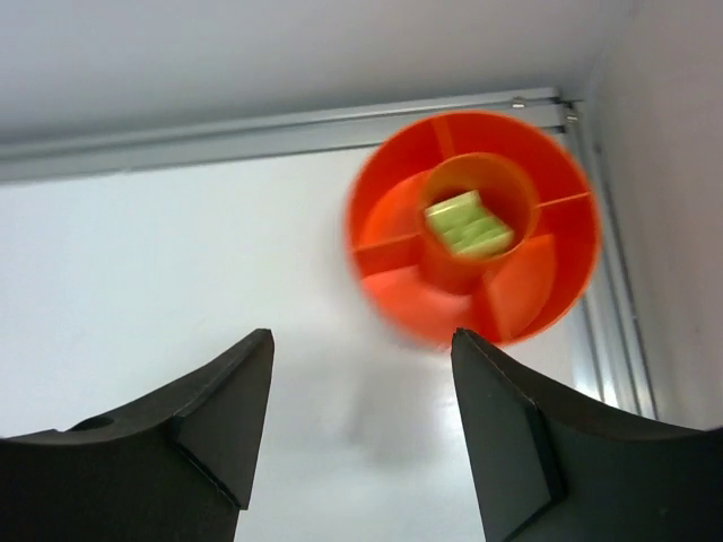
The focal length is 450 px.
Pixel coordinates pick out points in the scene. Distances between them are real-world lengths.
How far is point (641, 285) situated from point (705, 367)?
0.083m

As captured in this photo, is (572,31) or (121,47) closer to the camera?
(121,47)

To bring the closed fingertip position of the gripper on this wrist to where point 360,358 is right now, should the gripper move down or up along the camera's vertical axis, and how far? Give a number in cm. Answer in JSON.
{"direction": "down", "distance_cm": 4.0}

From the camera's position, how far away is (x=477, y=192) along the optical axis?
280 mm

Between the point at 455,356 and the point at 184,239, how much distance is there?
0.970 ft

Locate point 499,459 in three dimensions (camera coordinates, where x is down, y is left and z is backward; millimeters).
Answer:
(41, -29, -98)

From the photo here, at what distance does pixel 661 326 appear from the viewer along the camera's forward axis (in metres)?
0.332

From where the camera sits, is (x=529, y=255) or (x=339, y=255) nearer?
(x=529, y=255)

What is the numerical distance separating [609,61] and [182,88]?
36.8cm

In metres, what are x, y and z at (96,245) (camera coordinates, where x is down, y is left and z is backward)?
(-0.026, 0.232, -0.375)

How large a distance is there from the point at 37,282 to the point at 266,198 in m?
0.204

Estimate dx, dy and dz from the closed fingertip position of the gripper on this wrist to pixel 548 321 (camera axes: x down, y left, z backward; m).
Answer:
(0.004, -0.105, -0.104)

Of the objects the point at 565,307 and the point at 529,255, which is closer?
the point at 565,307

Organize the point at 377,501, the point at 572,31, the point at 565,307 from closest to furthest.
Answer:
the point at 565,307
the point at 377,501
the point at 572,31

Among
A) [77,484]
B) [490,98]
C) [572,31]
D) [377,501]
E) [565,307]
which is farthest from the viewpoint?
[490,98]

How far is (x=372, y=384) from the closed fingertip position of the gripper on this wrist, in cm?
19.1

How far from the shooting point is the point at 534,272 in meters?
0.314

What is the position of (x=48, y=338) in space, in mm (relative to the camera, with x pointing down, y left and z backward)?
(50, 261, -356)

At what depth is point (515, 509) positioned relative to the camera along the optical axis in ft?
0.290

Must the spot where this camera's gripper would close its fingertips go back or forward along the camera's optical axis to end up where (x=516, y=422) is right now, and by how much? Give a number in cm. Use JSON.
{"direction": "back", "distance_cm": 6.1}

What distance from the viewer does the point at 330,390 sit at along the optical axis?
1.088 ft

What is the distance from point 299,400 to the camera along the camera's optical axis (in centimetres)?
33.1

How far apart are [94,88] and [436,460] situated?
1.325 ft

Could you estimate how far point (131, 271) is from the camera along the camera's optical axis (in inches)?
14.42

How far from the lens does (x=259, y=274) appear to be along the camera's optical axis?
14.11 inches

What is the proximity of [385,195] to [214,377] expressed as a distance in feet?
0.834

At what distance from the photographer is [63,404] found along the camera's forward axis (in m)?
0.342
